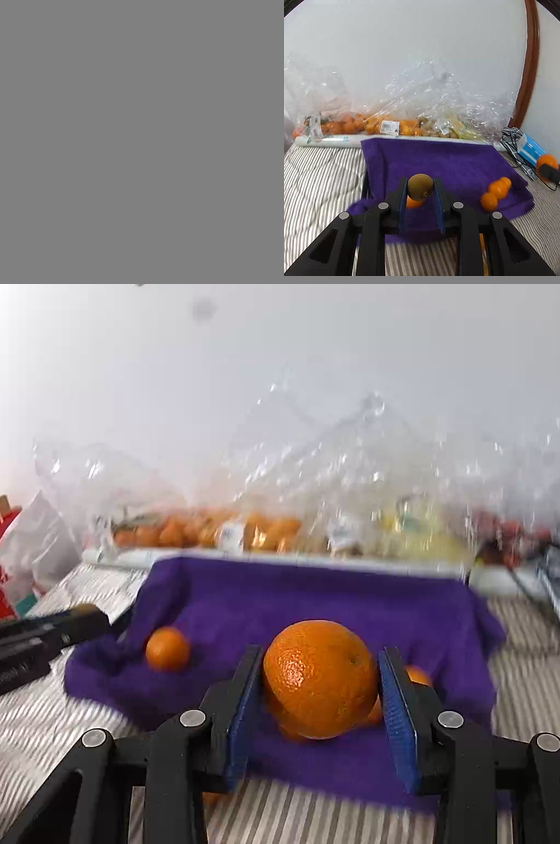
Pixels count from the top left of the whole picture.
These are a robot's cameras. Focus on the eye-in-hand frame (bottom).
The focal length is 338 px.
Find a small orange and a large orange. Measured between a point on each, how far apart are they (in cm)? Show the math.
Small orange: pixel (166, 648), depth: about 26.6 cm
Large orange: pixel (320, 678), depth: about 9.7 cm
Offset across the image: about 14.0 cm
Depth offset = 26.6 - 9.7 = 16.9 cm
Distance = sqrt(offset across the image^2 + depth offset^2) = sqrt(14.0^2 + 16.9^2) = 21.9 cm
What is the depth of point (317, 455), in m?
0.436
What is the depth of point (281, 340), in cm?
40.1
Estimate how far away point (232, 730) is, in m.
0.075
